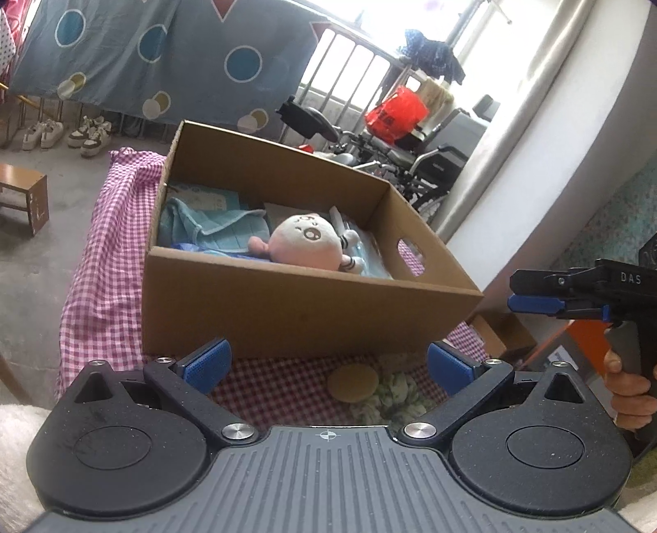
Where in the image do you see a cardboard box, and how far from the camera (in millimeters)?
(288, 311), 231 millimeters

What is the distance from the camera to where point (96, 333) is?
197 mm

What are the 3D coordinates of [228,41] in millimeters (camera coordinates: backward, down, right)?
(-1181, -1157, -519)

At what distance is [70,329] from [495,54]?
2373mm

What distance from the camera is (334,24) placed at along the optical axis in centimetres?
129.6

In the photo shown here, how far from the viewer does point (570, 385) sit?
0.067 metres

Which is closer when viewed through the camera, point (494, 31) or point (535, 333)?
point (535, 333)

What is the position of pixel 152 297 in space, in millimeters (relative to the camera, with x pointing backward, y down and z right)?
(-179, 18, -118)

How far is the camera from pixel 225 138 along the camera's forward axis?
36.3cm

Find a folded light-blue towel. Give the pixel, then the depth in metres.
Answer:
(209,229), 0.327 metres

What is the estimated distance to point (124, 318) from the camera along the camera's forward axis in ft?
0.734

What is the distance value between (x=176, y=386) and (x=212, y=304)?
0.130 metres

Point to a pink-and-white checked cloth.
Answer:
(102, 263)

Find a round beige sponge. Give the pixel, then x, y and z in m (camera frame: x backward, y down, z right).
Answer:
(353, 383), at (-0.285, 0.111, 0.022)

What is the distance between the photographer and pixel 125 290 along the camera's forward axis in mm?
242

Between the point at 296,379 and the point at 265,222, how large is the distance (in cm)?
20.9

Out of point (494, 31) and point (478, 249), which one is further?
point (494, 31)

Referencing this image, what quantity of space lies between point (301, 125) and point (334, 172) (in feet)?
3.173

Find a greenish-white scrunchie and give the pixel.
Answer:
(393, 394)

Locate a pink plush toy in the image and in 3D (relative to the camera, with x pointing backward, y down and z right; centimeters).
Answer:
[304,242], at (-33.0, -3.0, -2.8)

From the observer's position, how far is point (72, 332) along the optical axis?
180 millimetres

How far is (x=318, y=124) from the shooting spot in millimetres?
1259

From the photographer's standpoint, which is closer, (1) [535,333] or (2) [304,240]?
(2) [304,240]
